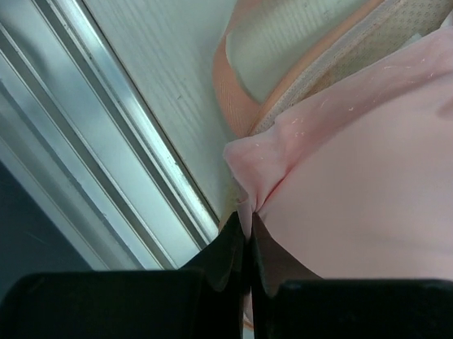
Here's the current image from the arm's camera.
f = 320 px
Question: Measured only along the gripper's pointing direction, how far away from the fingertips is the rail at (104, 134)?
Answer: About 1.9 in along the axis.

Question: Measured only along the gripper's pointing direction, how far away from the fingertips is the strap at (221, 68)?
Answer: About 2.7 in along the axis.

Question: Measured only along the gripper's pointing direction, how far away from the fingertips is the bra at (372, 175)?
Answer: About 1.2 in along the axis.

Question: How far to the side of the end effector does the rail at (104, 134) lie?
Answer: Best guess: 3.2 in left.

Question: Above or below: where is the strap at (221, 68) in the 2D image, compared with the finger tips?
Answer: The strap at (221, 68) appears above the finger tips in the 2D image.

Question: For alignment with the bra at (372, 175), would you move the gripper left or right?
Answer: Looks like right.

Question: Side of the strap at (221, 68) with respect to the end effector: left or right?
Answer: For the strap at (221, 68), it's left.

